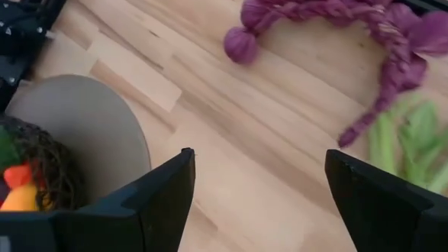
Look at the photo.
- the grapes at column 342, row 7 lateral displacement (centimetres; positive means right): 10.8
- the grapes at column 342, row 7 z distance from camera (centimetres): 28.2
